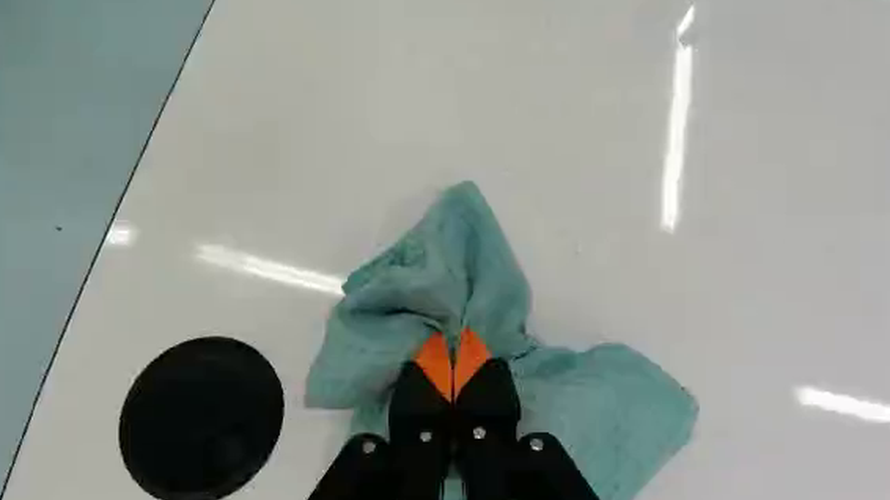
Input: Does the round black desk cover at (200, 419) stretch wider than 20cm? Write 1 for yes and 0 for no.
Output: 0
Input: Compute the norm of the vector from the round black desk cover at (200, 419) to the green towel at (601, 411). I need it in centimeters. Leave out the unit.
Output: 22.1
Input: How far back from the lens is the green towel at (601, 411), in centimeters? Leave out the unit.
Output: 20.0
